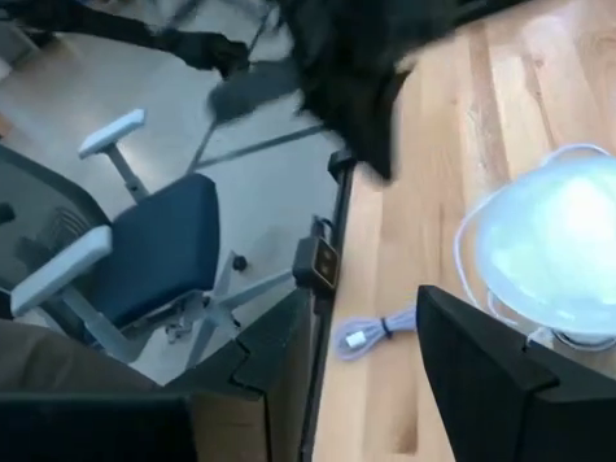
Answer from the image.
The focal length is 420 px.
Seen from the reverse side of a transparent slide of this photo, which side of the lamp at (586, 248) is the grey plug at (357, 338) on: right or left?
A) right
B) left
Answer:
A
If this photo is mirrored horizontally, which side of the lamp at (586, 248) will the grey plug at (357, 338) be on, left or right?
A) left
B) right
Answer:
B
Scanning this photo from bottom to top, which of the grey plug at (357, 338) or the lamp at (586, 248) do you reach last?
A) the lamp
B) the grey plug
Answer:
A
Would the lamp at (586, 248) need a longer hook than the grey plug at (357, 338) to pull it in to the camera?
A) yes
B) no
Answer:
B
